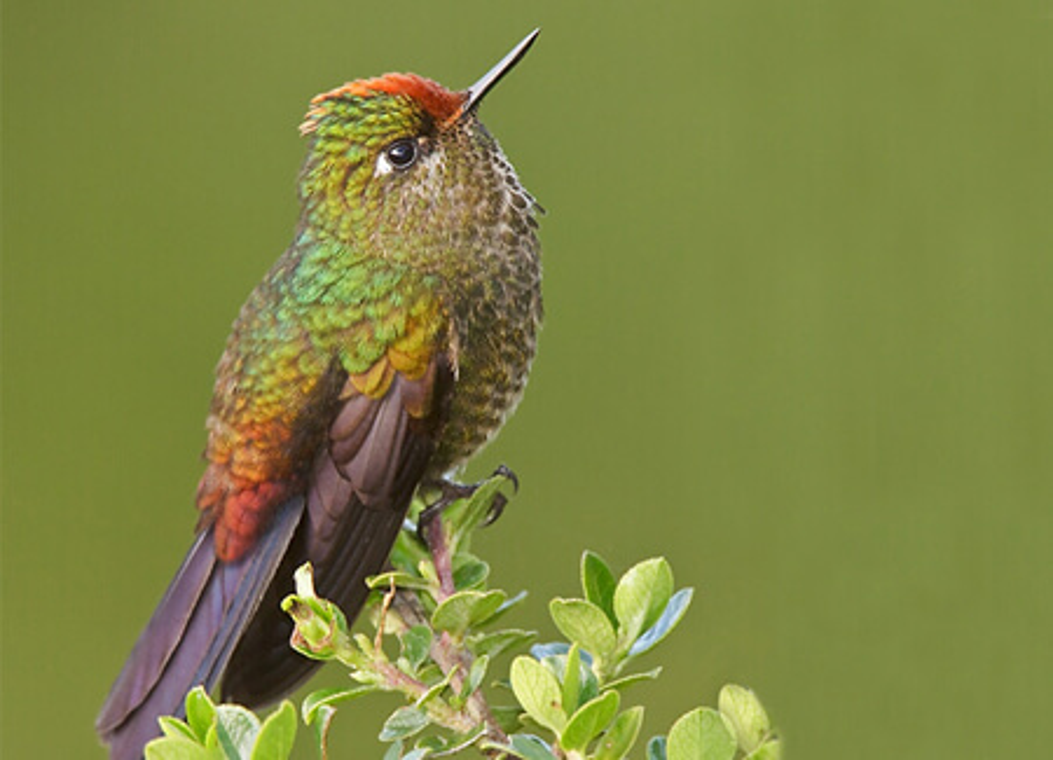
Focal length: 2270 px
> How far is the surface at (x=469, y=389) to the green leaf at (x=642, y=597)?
9.9 cm.
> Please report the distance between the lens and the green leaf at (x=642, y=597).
29.2 cm.
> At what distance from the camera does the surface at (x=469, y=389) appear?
38.4 cm.
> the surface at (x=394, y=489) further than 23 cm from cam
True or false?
True.
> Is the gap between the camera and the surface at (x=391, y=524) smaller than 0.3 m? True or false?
False.
